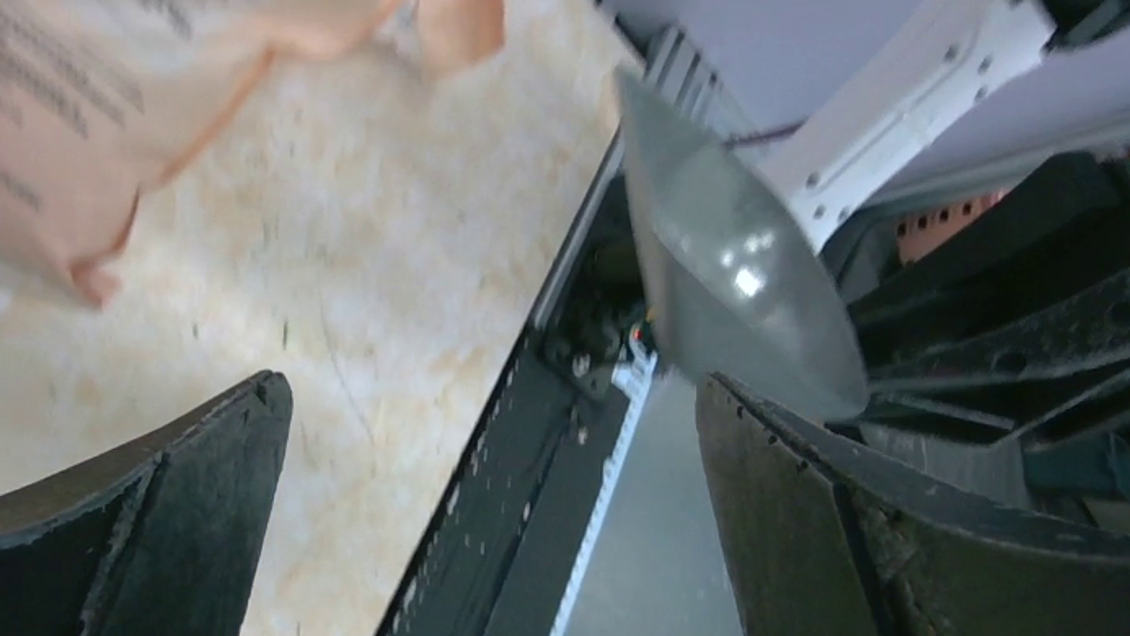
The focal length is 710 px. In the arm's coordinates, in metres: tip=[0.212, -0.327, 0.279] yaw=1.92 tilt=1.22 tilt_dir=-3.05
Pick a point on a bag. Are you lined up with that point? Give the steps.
Bag: at (49, 38)
Going straight down, the gripper lands at: (189, 450)
Error right in the picture ~ -0.093 m
Error up in the picture ~ 0.148 m
Picture right, in the arm's axes = (cos(yaw), sin(yaw)) = (cos(1.92), sin(1.92)) = (-0.342, 0.940)
Picture up, in the arm's axes = (-sin(yaw), cos(yaw)) = (-0.940, -0.342)
Move = error right * picture right + error up * picture up = -0.093 * (-0.342, 0.940) + 0.148 * (-0.940, -0.342) = (-0.107, -0.138) m
Target = tip + move = (0.212, -0.327) + (-0.107, -0.138) = (0.105, -0.465) m
Length of the move = sqrt((-0.107)**2 + (-0.138)**2) = 0.175 m
Lined up (within 0.02 m)? 0.175 >= 0.02, so no
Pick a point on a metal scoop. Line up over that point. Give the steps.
Metal scoop: at (750, 318)
Going straight down, the gripper lands at: (189, 450)
Error right in the picture ~ 0.085 m
Error up in the picture ~ 0.026 m
Picture right, in the arm's axes = (cos(yaw), sin(yaw)) = (cos(1.92), sin(1.92)) = (-0.342, 0.940)
Picture up, in the arm's axes = (-sin(yaw), cos(yaw)) = (-0.940, -0.342)
Move = error right * picture right + error up * picture up = 0.085 * (-0.342, 0.940) + 0.026 * (-0.940, -0.342) = (-0.054, 0.071) m
Target = tip + move = (0.212, -0.327) + (-0.054, 0.071) = (0.158, -0.256) m
Length of the move = sqrt((-0.054)**2 + 0.071**2) = 0.089 m
Already lined up (within 0.02 m)? 0.089 >= 0.02, so no
